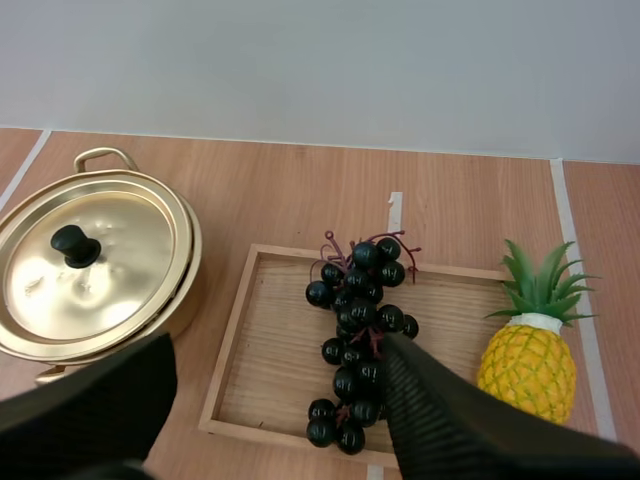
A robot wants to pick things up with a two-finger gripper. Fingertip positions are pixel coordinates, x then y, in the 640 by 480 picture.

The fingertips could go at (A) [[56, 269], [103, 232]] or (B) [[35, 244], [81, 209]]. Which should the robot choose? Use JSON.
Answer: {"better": "A", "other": "misses"}

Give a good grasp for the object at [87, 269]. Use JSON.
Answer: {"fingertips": [[60, 278], [108, 231]]}

